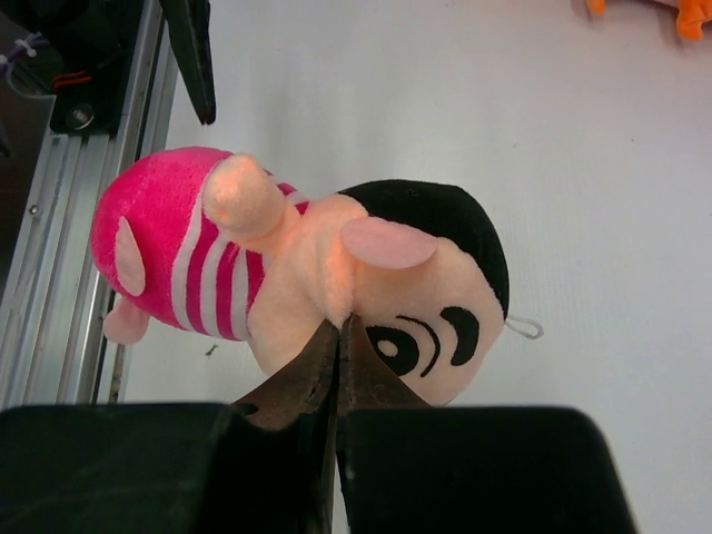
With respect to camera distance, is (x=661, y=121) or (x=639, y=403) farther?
(x=661, y=121)

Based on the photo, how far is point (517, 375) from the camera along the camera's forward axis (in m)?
0.34

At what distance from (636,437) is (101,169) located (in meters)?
0.52

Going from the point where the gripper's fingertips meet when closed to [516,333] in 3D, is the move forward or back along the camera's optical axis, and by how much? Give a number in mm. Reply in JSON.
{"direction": "forward", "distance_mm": 199}

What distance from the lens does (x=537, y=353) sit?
1.122ft

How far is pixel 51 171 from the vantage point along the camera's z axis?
1.423 feet

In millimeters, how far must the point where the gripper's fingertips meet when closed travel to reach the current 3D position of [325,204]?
43

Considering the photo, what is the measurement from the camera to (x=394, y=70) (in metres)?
0.44

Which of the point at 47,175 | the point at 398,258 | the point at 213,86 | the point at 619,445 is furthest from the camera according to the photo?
the point at 47,175

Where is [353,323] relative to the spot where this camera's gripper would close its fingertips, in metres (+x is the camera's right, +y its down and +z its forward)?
(0.004, -0.003, -0.017)

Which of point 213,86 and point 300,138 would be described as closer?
point 213,86

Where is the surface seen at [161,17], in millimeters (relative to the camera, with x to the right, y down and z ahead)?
(-221, -285, 490)

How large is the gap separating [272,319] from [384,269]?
47 mm

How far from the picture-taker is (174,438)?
0.03 meters

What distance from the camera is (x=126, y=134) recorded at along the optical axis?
437 millimetres

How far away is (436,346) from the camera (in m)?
0.15

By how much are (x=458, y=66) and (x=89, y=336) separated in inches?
16.77

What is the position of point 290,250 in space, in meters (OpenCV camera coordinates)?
(-0.023, -0.007, 0.151)

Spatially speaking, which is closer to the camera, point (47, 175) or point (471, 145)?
point (471, 145)

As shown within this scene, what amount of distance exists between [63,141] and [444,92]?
0.39 meters

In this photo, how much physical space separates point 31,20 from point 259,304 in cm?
41.1

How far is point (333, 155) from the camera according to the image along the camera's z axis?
1.356ft

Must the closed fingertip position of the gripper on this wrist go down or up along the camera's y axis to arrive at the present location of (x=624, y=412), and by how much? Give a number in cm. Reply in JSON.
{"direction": "down", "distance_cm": 8.6}

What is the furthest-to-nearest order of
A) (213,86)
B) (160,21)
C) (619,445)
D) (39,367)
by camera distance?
(160,21)
(39,367)
(619,445)
(213,86)

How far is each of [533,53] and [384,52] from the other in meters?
0.15

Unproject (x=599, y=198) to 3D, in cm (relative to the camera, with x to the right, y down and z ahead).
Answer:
(20.7, -6.2, 37.6)

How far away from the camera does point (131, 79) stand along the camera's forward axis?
0.46m
